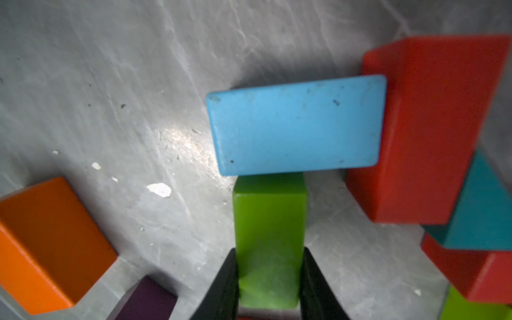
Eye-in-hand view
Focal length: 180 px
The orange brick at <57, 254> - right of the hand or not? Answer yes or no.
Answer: no
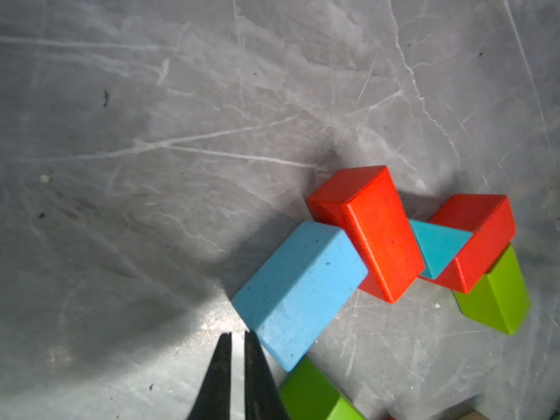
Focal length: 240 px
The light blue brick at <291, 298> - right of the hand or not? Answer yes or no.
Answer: yes
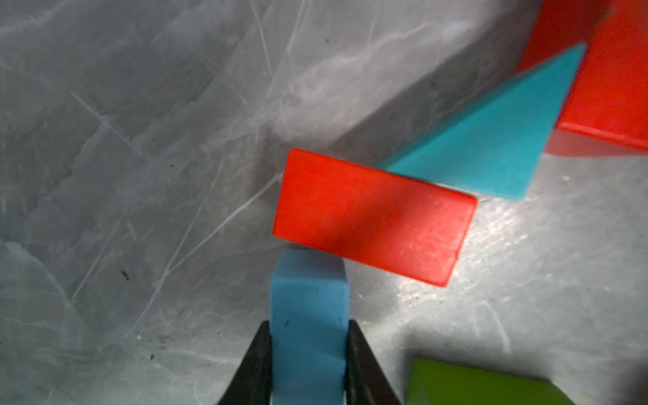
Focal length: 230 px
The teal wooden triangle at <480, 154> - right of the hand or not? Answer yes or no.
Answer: yes
